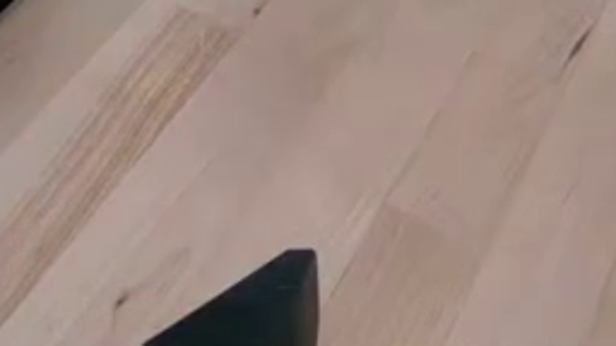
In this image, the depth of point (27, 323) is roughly 291mm.
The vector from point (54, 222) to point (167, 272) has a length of 48mm.
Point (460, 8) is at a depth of 370mm.
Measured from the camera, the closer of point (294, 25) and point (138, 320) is point (138, 320).
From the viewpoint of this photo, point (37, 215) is 311mm away.
